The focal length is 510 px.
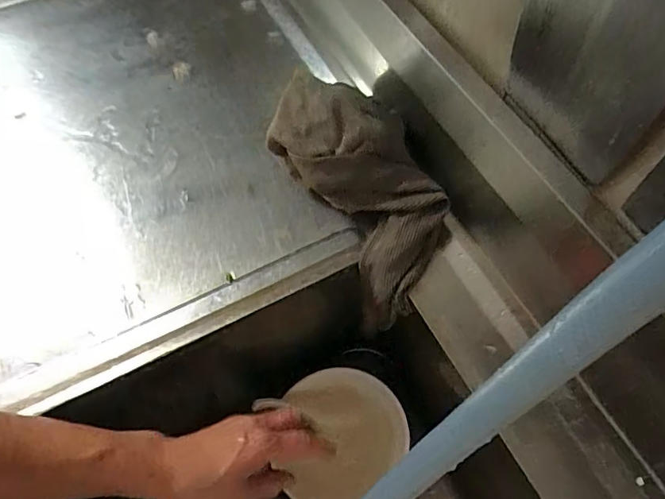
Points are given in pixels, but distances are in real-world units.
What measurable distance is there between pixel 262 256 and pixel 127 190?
0.529 ft

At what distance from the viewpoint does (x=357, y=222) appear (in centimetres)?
48.2

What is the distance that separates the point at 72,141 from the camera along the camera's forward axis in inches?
22.22

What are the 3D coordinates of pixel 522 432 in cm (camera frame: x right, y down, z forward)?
(14.6, 14.1, 38.4)

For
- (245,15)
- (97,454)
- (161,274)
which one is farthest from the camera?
(245,15)

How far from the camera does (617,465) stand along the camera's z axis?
368 millimetres

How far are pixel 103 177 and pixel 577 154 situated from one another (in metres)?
0.451

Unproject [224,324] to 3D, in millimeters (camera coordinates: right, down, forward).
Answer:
(-93, 65, 443)

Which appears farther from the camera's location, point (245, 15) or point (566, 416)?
point (245, 15)

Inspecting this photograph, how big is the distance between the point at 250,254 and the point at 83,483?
220mm

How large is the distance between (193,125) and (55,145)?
0.509ft

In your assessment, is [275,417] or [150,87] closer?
[275,417]

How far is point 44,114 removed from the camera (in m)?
0.578

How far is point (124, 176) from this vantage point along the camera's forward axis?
20.93 inches

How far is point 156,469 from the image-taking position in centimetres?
39.1

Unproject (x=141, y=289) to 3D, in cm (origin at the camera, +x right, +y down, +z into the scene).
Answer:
(-17.2, 3.6, 46.9)

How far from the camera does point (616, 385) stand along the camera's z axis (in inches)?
14.74

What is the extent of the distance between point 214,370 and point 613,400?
0.377m

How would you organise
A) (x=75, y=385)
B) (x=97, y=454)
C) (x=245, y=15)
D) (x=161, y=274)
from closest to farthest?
(x=97, y=454) → (x=75, y=385) → (x=161, y=274) → (x=245, y=15)

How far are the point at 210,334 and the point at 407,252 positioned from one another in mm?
185

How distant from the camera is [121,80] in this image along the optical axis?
60.4 cm

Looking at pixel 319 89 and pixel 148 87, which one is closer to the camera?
pixel 319 89

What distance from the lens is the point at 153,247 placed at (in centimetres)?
49.4
